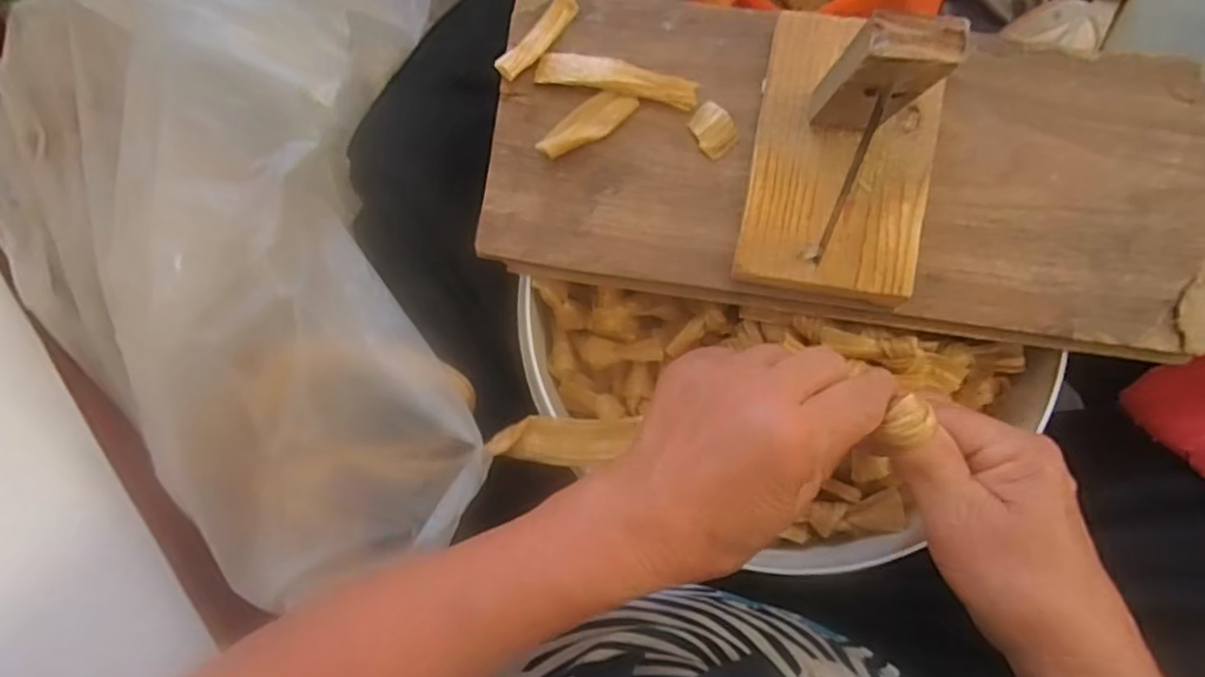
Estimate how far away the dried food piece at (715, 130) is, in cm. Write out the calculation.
Endpoints: (694, 111), (730, 147)
Real size ≈ 2.8 cm
Size in pixels = √((730 - 694)² + (147 - 111)²) = 51 px
Focal length ≈ 660 px
Depth = focal length × real size / size in pixels = 660 × 2.8 / 51 = 36.2 cm
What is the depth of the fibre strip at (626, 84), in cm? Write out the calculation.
Endpoints: (536, 64), (697, 93)
Real size ≈ 8.9 cm
Size in pixels = √((697 - 536)² + (93 - 64)²) = 164 px
Depth = focal length × real size / size in pixels = 660 × 8.9 / 164 = 35.8 cm
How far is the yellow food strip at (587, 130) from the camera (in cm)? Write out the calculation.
Endpoints: (548, 157), (624, 95)
Real size ≈ 5.4 cm
Size in pixels = √((624 - 548)² + (157 - 95)²) = 98 px
Depth = focal length × real size / size in pixels = 660 × 5.4 / 98 = 36.4 cm
